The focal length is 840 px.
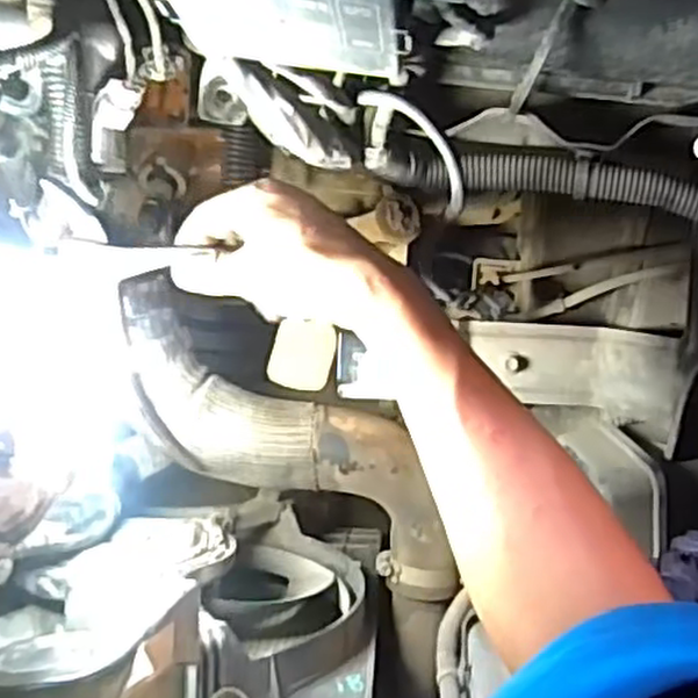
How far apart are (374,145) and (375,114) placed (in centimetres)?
1.9

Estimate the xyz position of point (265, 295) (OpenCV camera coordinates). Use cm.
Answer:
(-4.3, -2.9, 49.8)

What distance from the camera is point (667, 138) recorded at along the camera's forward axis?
49.3 cm

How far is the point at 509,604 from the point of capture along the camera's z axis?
0.34 meters

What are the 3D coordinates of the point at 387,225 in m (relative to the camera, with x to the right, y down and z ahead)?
(0.033, -0.091, 0.640)

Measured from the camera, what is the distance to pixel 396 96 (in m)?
0.43

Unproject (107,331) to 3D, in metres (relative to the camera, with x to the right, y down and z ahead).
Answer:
(-0.136, -0.008, 0.527)

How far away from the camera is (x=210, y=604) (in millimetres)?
596

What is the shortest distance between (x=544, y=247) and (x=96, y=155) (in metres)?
0.30

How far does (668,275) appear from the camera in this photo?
20.90 inches

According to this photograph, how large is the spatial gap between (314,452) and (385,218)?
186 mm

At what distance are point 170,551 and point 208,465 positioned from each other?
62 mm

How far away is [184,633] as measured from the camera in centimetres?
42.1

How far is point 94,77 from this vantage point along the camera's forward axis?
54.5cm

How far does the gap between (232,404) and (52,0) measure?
0.824 ft

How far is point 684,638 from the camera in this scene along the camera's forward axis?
0.28m

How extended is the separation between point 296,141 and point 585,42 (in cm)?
14.7

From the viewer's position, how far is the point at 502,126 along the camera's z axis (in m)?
0.49
